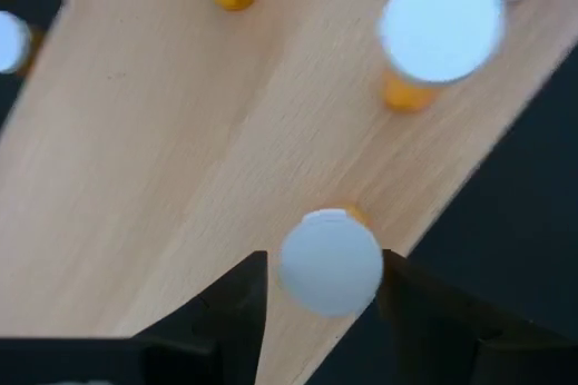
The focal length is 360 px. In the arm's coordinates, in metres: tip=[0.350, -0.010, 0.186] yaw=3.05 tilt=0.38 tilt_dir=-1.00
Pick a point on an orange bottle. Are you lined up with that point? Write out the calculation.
Orange bottle: pixel (331, 262)
Where the gripper would land: (320, 262)
Gap right in the picture ~ 0.006 m
Gap up in the picture ~ 0.006 m
Picture right, in the arm's axes = (cos(yaw), sin(yaw)) = (cos(3.05), sin(3.05)) = (-0.996, 0.091)
Picture up, in the arm's axes = (-sin(yaw), cos(yaw)) = (-0.091, -0.996)
Move = gap right * picture right + gap up * picture up = 0.006 * (-0.996, 0.091) + 0.006 * (-0.091, -0.996) = (-0.007, -0.005) m
Target = tip + move = (0.350, -0.010) + (-0.007, -0.005) = (0.343, -0.015) m
Length of the move = sqrt((-0.007)**2 + (-0.005)**2) = 0.009 m
Lined up (within 0.02 m)? 0.009 < 0.02, so yes
